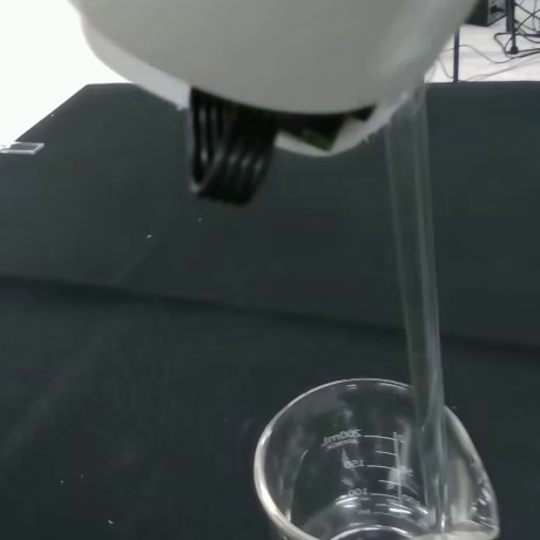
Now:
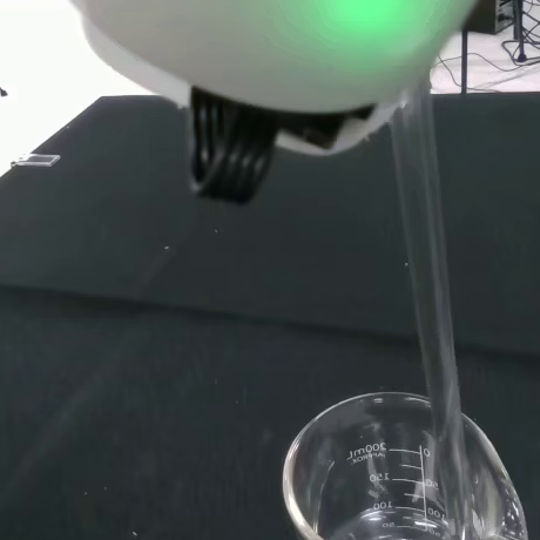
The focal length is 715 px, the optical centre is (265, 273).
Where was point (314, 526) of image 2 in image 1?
[286, 514]
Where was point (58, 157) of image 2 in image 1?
[42, 145]
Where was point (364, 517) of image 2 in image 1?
[338, 504]
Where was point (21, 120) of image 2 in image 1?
[11, 110]
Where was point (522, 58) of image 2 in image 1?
[514, 50]
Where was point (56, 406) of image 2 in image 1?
[35, 395]
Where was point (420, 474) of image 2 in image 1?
[395, 461]
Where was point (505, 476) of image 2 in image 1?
[477, 462]
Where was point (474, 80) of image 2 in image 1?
[466, 72]
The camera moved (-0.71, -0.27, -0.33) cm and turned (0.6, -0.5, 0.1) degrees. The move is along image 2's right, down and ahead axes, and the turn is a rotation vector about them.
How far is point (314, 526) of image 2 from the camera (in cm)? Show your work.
Same point in image 1: (286, 514)
Lens distortion: small
Without the rotation = (286, 514) rotated by (-0.6, 0.5, -0.1) degrees = (293, 522)
Parallax in x = 293 - 314 = -21 px
Pixels from centre = 293 - 265 = 28 px
Depth = (focal length · move right - pixels from centre · move ahead) / parallax = (715 · (-0.71) - 28 · (-0.33)) / (-21) = (-507.65 - (-9.24)) / (-21) = -498.41 / (-21) = 23.7 cm
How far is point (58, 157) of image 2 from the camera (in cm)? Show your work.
Same point in image 1: (42, 145)
Lens distortion: small
Without the rotation = (42, 145) rotated by (-0.6, 0.5, -0.1) degrees = (49, 153)
Parallax in x = 49 - 58 = -9 px, too small to triangulate
Depth by eye ≈ 69.8 cm
